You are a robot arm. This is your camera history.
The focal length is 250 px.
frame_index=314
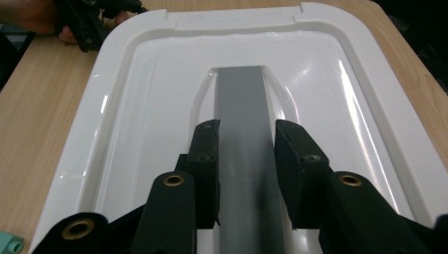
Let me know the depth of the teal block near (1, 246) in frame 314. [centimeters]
21.2 cm
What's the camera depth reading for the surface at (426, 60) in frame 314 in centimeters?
120.7 cm
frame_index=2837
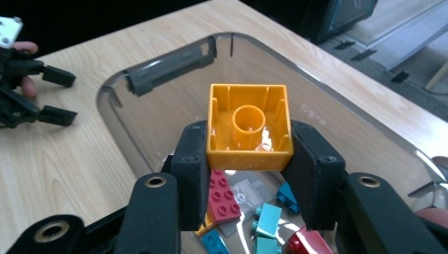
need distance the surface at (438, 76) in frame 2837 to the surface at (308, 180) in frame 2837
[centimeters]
163.4 cm
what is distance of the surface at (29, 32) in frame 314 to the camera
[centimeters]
40.5 cm
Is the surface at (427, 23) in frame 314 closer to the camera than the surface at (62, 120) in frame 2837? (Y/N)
N
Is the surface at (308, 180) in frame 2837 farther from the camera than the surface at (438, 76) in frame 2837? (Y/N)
N
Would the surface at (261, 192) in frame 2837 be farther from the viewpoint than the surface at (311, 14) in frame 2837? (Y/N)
N
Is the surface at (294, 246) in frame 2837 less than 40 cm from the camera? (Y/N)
Y
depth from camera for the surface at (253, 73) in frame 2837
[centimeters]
26.9 cm
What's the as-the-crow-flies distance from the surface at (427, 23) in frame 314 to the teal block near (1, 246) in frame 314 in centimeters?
157.9 cm
